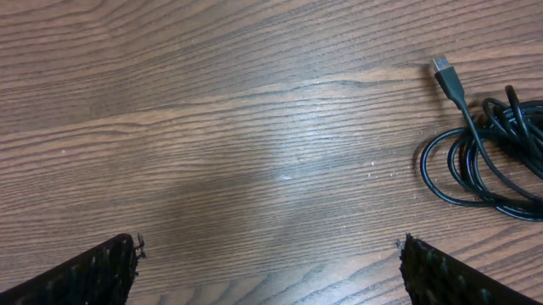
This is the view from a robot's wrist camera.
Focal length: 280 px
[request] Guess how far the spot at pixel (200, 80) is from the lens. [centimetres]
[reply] about 24.4 cm
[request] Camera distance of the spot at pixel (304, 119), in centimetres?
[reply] about 24.5 cm
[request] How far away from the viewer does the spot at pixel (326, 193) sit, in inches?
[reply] about 9.6 in
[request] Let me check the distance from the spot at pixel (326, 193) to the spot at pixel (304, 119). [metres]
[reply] about 0.069 m
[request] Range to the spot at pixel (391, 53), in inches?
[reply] about 9.8 in
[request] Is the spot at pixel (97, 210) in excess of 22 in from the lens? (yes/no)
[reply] no
